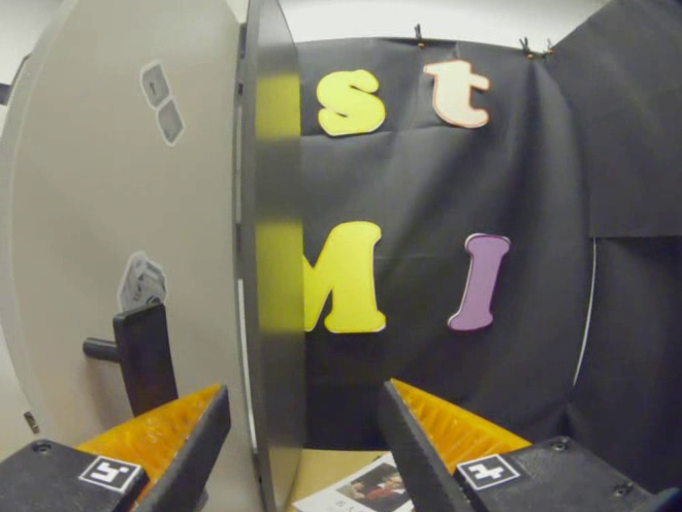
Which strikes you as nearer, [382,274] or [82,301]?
[82,301]

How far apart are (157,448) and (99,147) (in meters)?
0.146

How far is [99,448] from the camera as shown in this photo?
67 millimetres

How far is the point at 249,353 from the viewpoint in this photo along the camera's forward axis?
0.983ft

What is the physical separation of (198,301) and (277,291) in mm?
161

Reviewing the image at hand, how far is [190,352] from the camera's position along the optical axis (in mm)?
204

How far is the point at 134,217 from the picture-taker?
148mm

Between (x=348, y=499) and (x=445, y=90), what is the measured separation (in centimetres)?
110.5

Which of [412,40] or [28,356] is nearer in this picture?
[28,356]

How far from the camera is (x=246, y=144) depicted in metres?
0.292

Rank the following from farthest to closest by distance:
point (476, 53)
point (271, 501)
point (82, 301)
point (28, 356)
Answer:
point (476, 53) → point (271, 501) → point (82, 301) → point (28, 356)

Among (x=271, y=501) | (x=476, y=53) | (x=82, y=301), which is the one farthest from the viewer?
(x=476, y=53)

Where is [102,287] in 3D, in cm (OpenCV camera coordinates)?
(-10.8, 1.6, 12.1)

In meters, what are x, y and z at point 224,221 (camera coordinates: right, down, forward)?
(-0.100, -0.034, 0.270)

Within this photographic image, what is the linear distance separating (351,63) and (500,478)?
1.035 m

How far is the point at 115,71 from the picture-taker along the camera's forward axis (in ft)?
0.369

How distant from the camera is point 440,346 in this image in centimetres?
81.3

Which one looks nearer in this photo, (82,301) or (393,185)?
(82,301)

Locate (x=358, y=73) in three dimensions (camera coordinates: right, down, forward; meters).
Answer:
(0.070, -0.593, 0.816)

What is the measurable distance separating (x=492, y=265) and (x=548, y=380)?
1.487 ft

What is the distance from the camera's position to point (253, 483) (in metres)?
0.303

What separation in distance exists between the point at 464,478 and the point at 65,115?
20.2 cm

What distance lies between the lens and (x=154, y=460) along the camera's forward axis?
7.0 centimetres
